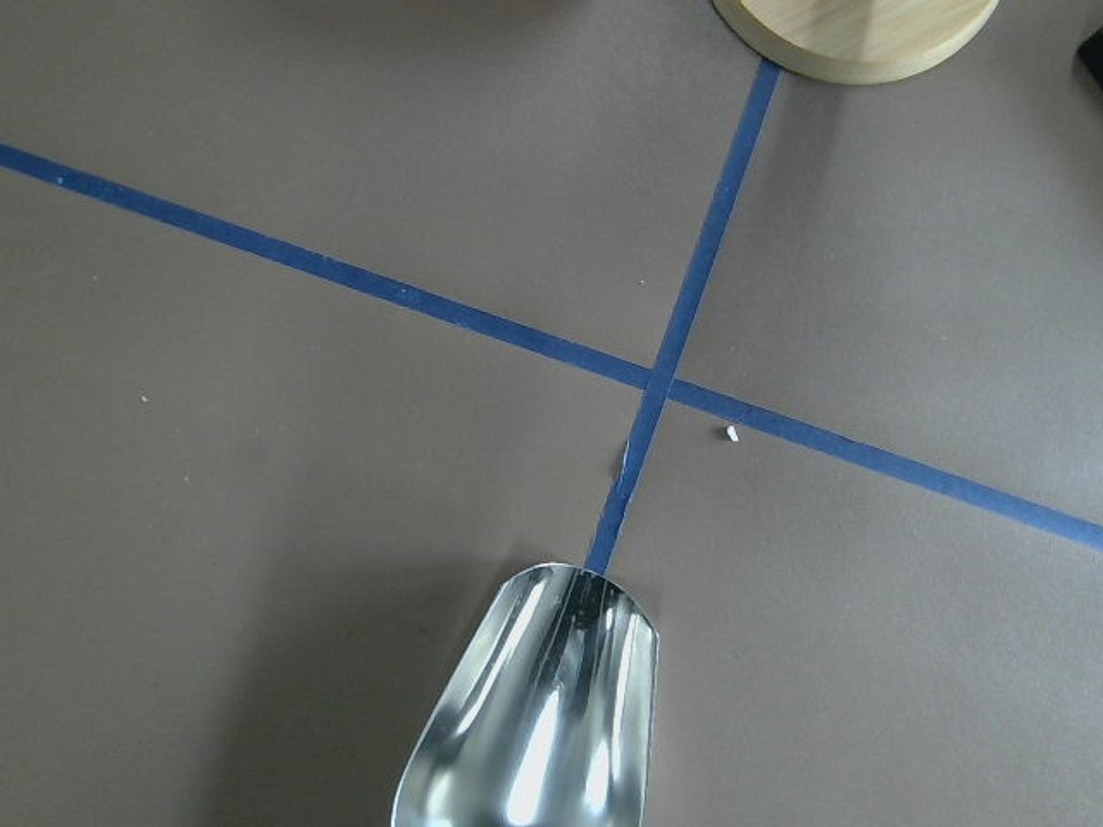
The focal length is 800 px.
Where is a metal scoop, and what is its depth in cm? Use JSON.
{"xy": [538, 731], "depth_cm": 32.4}
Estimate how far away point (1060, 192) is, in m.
0.367
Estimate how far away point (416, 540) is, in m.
0.354
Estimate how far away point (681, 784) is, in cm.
35.1
